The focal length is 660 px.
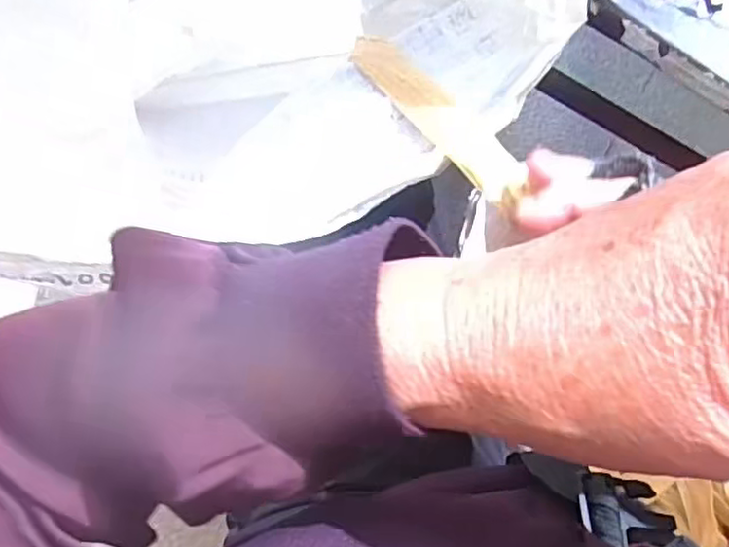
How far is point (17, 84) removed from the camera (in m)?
0.45

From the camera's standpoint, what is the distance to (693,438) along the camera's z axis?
132mm

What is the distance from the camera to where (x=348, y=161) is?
366mm

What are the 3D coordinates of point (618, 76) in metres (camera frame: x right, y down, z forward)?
(0.341, -0.265, 0.873)

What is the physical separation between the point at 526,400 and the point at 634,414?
0.02 meters

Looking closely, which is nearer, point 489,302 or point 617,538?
point 489,302

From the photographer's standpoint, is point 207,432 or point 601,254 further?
point 207,432

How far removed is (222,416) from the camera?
0.568 feet

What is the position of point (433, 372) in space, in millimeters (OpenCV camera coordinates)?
(16, 23, 155)

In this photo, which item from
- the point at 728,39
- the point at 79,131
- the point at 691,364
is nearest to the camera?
the point at 691,364

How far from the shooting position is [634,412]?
134mm

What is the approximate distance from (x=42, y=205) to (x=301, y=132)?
238 millimetres

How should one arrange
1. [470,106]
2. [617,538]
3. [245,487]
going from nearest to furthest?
[245,487]
[617,538]
[470,106]

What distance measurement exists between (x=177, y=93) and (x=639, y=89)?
2.023 ft

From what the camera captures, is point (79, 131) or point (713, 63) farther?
point (79, 131)

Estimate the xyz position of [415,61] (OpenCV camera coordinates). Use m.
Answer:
(0.030, -0.124, 0.388)

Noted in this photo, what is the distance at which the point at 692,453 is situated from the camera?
5.26 inches

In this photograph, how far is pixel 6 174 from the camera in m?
0.47

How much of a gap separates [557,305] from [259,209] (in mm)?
248

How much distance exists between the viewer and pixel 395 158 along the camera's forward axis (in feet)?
1.19

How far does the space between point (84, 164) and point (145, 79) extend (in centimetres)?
38.3

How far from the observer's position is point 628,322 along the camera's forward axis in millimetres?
133
